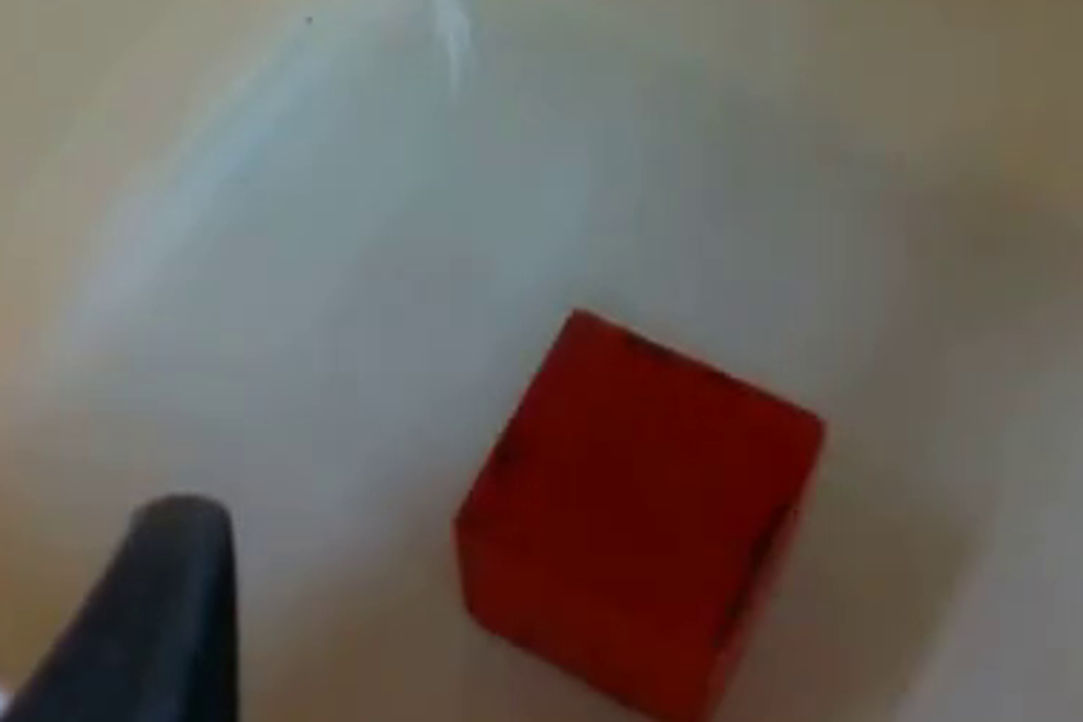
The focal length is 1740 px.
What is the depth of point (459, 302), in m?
0.380
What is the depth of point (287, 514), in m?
0.358
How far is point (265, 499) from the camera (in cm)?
36.0
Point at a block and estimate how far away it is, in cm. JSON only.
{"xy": [643, 511], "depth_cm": 29.1}
